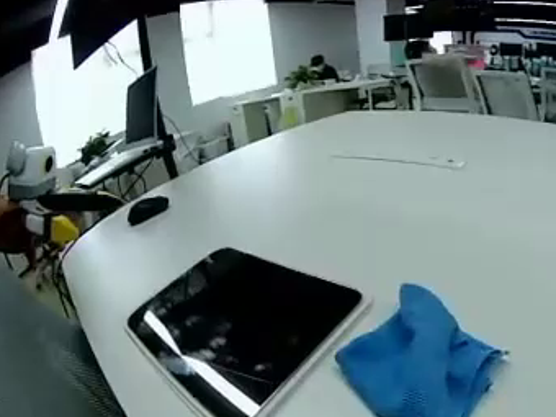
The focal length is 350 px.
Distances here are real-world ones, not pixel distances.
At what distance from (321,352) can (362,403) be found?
54mm

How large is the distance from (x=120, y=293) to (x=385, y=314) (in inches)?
13.82

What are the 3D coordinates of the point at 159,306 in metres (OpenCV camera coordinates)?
(-0.136, 0.097, 0.355)

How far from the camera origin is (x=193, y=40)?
4.68 m

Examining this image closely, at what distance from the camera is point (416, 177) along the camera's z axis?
20.14 inches

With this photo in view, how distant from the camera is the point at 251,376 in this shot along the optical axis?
0.23 meters

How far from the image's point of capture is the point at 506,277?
0.25 metres

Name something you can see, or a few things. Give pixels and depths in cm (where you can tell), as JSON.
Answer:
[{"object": "cloth", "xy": [416, 368], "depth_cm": 17.4}, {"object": "mirror", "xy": [247, 334]}]

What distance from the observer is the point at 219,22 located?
15.789 ft

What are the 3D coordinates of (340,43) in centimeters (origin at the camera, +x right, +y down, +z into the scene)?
(93.5, -318.7, 600.9)

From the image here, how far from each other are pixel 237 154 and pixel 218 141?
13.490 ft

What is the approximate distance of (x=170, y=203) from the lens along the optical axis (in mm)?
754

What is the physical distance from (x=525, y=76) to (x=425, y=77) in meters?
0.78

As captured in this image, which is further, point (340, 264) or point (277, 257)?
point (277, 257)

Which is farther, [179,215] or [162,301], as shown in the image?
[179,215]

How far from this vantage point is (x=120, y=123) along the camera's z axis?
13.494ft

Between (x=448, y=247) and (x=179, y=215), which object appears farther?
(x=179, y=215)

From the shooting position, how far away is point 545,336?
176 millimetres
